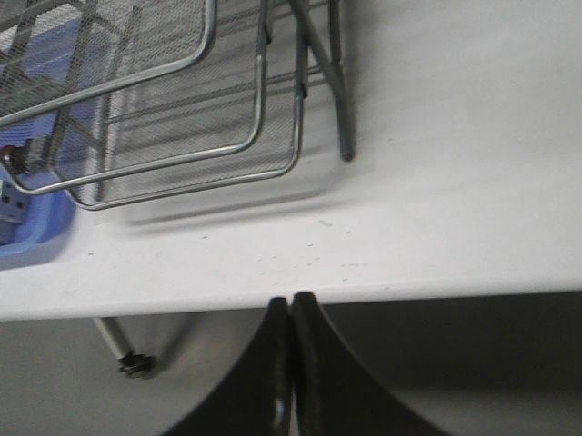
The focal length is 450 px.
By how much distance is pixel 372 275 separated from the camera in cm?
32.9

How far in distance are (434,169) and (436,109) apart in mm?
53

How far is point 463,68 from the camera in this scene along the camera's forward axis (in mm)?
360

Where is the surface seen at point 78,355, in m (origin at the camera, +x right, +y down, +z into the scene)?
(-0.684, 0.484, 1.476)

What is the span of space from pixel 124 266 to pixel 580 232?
382 mm

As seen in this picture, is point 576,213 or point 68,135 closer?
point 576,213

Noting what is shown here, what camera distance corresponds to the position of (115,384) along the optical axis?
1.368 metres

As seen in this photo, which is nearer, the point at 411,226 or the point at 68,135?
the point at 411,226

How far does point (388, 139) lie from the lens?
1.196 ft

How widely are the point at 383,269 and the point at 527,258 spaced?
0.305 feet

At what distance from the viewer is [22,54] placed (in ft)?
1.305

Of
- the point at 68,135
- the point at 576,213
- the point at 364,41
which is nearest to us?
the point at 576,213

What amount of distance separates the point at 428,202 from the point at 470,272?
59 mm

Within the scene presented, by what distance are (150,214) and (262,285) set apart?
0.158 meters

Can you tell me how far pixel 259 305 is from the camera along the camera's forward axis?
366 millimetres

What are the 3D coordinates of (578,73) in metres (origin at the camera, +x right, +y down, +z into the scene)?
(0.206, -0.095, 0.320)

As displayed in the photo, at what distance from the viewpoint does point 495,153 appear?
323mm

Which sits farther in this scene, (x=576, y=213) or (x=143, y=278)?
(x=143, y=278)

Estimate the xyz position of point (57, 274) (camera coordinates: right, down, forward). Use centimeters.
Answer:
(-24.5, 7.1, 47.9)

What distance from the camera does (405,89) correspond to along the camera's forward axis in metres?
0.376

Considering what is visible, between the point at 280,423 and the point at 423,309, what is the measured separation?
103.3 centimetres

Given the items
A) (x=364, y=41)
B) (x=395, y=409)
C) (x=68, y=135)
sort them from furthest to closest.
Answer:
(x=68, y=135)
(x=364, y=41)
(x=395, y=409)

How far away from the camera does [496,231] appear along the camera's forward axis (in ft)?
0.995
